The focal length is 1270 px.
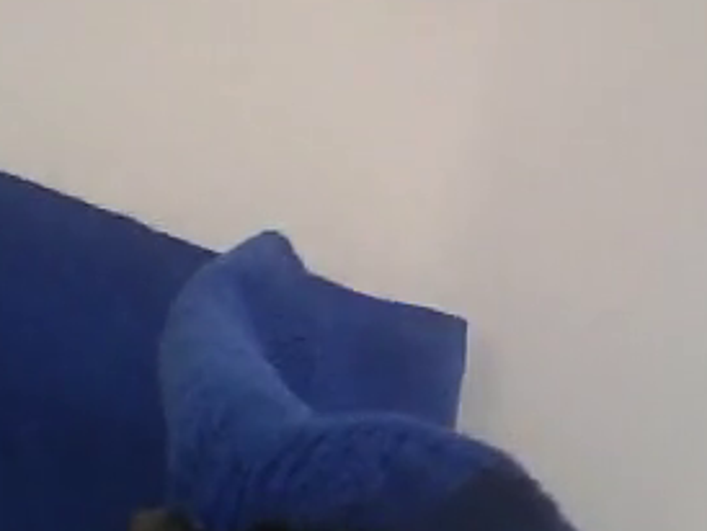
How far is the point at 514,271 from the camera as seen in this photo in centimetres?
41.6

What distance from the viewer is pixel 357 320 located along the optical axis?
394 mm

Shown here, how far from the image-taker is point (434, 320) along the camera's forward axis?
0.401 meters

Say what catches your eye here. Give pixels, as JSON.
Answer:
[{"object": "blue towel", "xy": [336, 449]}]

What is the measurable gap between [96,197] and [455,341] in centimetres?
12.3

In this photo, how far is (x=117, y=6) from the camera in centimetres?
42.8

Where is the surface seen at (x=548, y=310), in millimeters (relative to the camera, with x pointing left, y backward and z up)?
(-61, -413, -14)

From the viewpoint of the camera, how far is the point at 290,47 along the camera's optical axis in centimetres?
43.1

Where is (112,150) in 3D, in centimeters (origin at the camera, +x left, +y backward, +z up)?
(7.9, -41.2, 3.8)

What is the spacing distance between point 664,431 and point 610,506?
30 mm

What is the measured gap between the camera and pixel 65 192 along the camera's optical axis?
0.404 meters

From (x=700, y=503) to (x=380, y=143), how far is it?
0.489 ft

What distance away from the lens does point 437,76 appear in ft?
1.424

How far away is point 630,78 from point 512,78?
0.130ft

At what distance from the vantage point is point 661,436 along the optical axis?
40.5 centimetres
